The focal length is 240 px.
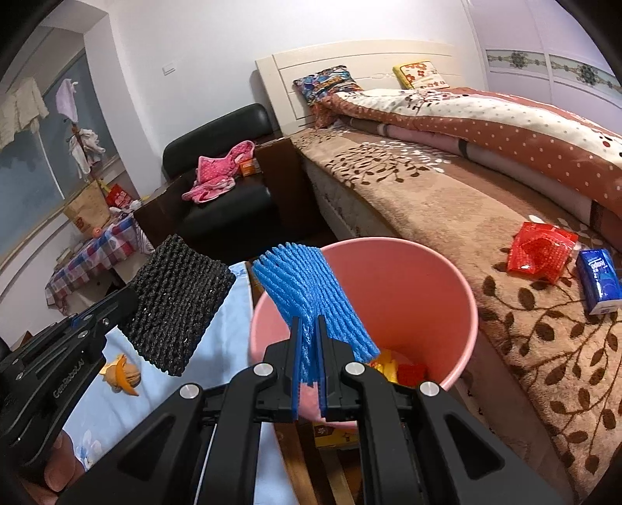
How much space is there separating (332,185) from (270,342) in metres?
0.637

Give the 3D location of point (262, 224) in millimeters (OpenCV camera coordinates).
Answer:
(-236, -195, 1180)

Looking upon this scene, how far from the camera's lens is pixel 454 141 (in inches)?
17.41

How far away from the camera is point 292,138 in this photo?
1.287 metres

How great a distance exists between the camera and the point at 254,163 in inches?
51.21

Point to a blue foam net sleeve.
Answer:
[311, 291]

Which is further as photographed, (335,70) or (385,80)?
(385,80)

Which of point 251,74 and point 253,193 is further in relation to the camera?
point 251,74

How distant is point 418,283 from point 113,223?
1.645m

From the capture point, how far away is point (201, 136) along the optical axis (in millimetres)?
1327

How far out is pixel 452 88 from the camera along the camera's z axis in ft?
3.986

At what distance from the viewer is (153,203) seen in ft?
3.262

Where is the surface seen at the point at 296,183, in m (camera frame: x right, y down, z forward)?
(-0.062, -0.387, 1.114)

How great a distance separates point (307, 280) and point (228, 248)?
1.157 m

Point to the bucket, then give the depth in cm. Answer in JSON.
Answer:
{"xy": [463, 307], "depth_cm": 19.3}

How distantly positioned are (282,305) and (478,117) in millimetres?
505

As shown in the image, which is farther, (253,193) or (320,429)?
(253,193)

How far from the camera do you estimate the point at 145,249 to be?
1.096 metres

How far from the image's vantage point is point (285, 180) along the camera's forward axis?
109.5 centimetres
